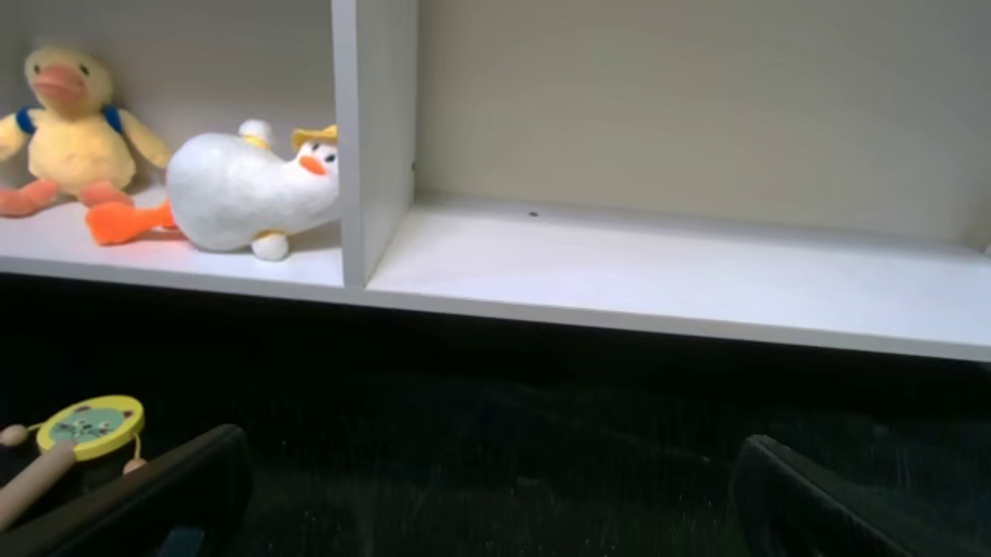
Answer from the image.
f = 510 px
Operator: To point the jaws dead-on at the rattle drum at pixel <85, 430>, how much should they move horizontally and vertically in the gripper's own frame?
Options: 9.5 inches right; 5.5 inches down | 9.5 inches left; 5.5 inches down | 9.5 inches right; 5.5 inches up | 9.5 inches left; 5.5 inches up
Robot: 9.5 inches left; 5.5 inches down
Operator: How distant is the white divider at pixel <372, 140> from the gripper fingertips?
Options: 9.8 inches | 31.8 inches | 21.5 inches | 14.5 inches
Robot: 9.8 inches
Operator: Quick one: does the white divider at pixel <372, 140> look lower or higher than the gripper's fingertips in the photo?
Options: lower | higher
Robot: higher
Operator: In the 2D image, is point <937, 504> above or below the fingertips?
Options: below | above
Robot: below
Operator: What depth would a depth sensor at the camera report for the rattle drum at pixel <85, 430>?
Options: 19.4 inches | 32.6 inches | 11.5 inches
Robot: 11.5 inches
